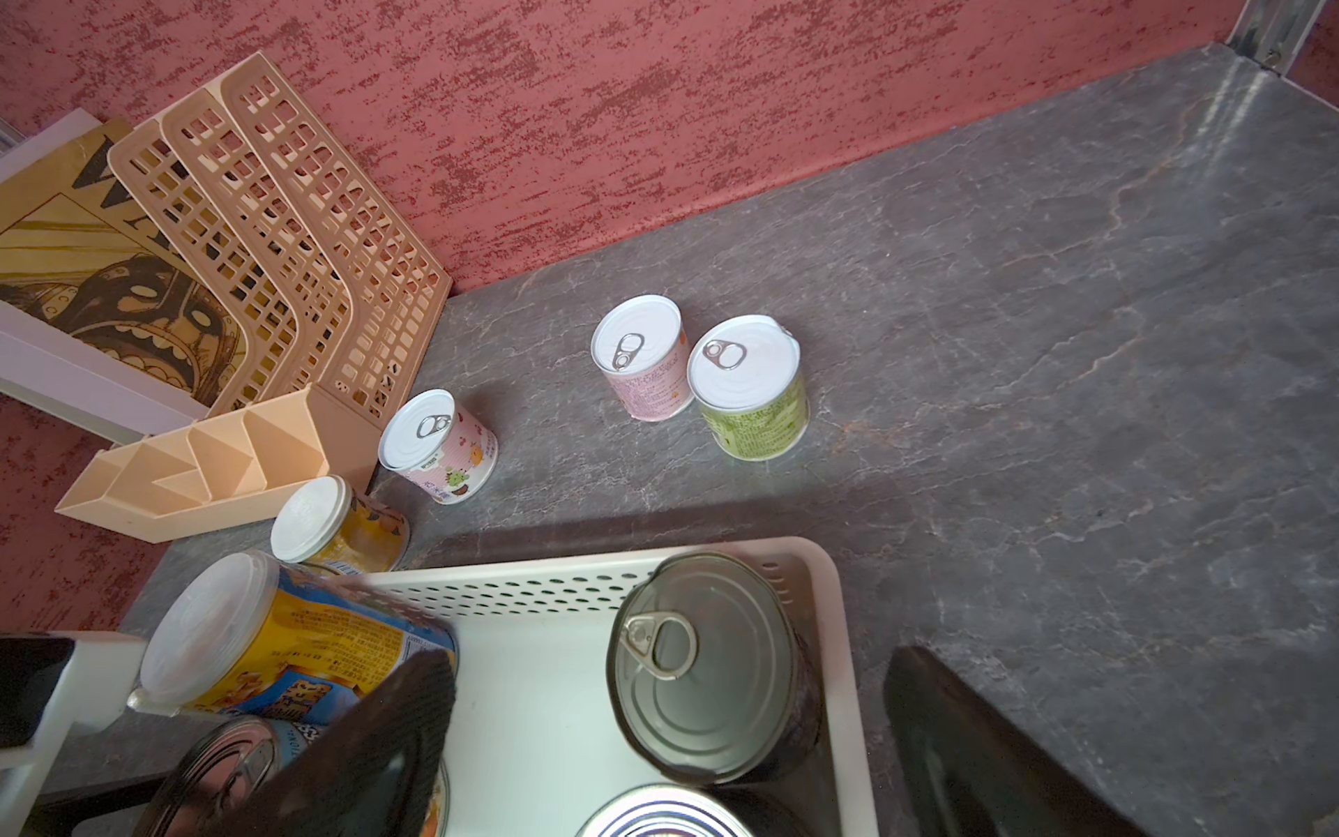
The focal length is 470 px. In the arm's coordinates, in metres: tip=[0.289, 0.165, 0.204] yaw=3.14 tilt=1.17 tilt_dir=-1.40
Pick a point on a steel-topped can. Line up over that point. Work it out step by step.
Steel-topped can: at (708, 672)
Going straight down, the gripper lands at: (760, 732)
Offset right in the picture ≈ -0.016 m
Offset up in the picture ≈ 0.017 m
Picture right, in the arm's axes = (cos(yaw), sin(yaw)) = (cos(3.14), sin(3.14)) = (-1.000, 0.002)
Picture up, in the arm's axes = (-sin(yaw), cos(yaw)) = (-0.002, -1.000)
Move = offset right × picture right + offset up × picture up = -0.016 × (-1.000, 0.002) + 0.017 × (-0.002, -1.000) = (0.016, -0.017) m
Goal = tip + move = (0.289, 0.165) + (0.016, -0.017) = (0.305, 0.148) m
Length of the move = √(0.016² + (-0.017)²) = 0.023 m
Already lined up (within 0.02 m)? 0.023 ≥ 0.02, so no
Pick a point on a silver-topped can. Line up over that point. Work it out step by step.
Silver-topped can: at (746, 379)
Going straight down, the gripper lands at: (760, 732)
Offset right in the picture ≈ 0.005 m, ignoring height (the point only appears left of the landing spot because of the viewpoint)
Offset up in the picture ≈ 0.185 m
Picture right, in the arm's axes = (cos(yaw), sin(yaw)) = (cos(3.14), sin(3.14)) = (-1.000, 0.002)
Picture up, in the arm's axes = (-sin(yaw), cos(yaw)) = (-0.002, -1.000)
Move = offset right × picture right + offset up × picture up = 0.005 × (-1.000, 0.002) + 0.185 × (-0.002, -1.000) = (-0.005, -0.185) m
Goal = tip + move = (0.289, 0.165) + (-0.005, -0.185) = (0.284, -0.020) m
Length of the move = √((-0.005)² + (-0.185)²) = 0.185 m
Already lined up (within 0.02 m)? 0.185 ≥ 0.02, so no
